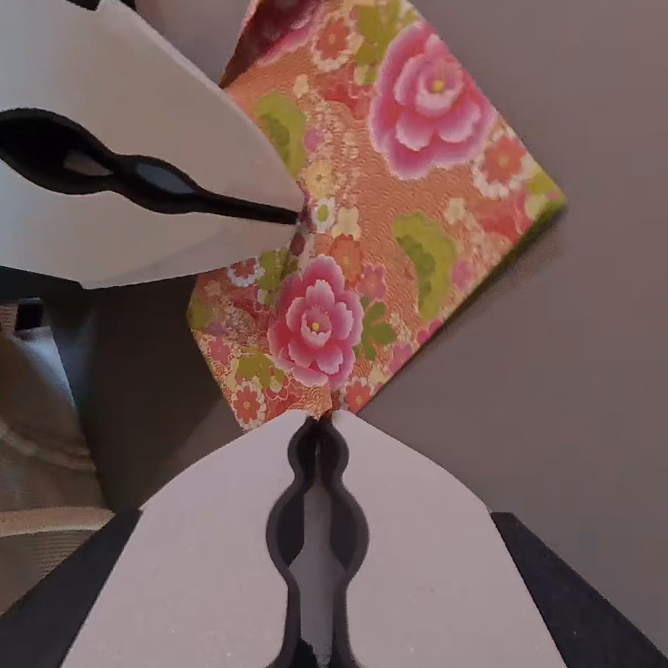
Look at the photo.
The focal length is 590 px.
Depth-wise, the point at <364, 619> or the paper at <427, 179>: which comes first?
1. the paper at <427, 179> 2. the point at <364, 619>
2. the point at <364, 619>
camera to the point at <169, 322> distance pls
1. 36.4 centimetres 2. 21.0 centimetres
2. 21.0 centimetres
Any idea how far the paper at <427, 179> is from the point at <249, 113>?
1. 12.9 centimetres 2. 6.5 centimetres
2. 6.5 centimetres
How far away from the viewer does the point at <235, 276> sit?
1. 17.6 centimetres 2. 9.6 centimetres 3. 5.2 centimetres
1. 17.6 centimetres
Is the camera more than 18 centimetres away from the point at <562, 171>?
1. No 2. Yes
1. No
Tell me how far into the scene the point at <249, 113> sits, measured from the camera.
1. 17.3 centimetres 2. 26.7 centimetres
1. 17.3 centimetres
